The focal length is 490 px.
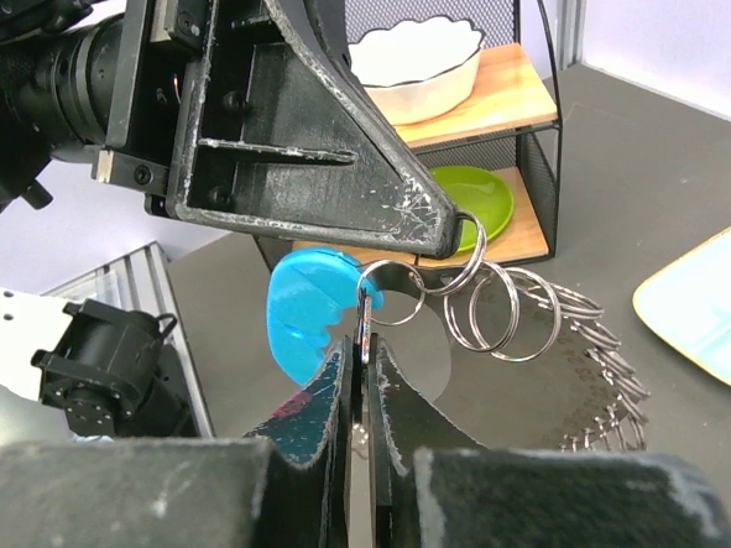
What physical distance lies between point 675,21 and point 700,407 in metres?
0.533

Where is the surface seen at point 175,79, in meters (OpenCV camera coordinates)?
(-0.061, -0.062, 0.156)

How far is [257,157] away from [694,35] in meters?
0.715

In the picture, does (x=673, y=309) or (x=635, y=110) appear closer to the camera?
(x=673, y=309)

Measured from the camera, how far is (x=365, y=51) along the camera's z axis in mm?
468

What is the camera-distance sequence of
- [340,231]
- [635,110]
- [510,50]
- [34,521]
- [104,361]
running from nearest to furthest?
1. [34,521]
2. [340,231]
3. [104,361]
4. [510,50]
5. [635,110]

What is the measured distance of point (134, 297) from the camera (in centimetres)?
61.8

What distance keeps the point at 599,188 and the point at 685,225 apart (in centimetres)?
10.3

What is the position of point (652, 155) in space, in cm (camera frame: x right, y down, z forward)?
(35.3, -14.6, 58.6)

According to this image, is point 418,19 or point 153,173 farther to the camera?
point 418,19

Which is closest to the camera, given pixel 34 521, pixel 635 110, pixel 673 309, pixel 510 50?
pixel 34 521

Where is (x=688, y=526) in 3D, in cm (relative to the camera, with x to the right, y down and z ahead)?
(2.1, 1.6, 3.0)

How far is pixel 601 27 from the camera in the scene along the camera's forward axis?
0.743 metres

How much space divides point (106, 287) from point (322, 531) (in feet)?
2.237

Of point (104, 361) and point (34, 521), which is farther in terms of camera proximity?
point (104, 361)

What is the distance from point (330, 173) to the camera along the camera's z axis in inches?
5.48

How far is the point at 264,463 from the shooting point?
0.034m

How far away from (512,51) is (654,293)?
0.273m

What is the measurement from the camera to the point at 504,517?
30 mm

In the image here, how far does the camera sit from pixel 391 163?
130 mm

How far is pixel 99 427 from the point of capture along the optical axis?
37.7 centimetres

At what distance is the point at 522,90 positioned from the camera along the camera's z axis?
0.428 m

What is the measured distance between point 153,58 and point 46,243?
593mm
